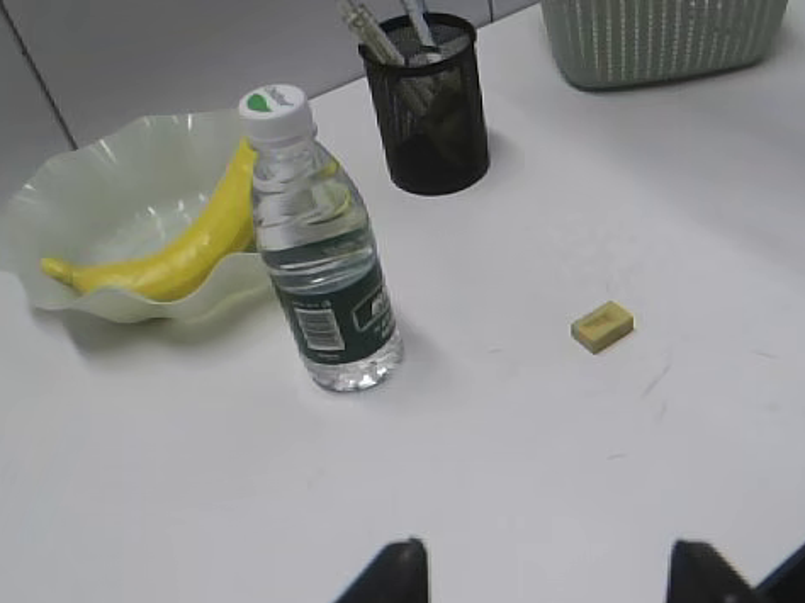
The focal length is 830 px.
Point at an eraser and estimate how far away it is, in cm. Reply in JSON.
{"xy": [600, 323], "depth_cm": 49.4}
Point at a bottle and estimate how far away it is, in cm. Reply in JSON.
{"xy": [325, 255], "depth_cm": 41.9}
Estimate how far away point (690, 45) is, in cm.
67.3
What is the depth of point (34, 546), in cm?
43.0
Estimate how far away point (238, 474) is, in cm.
45.2
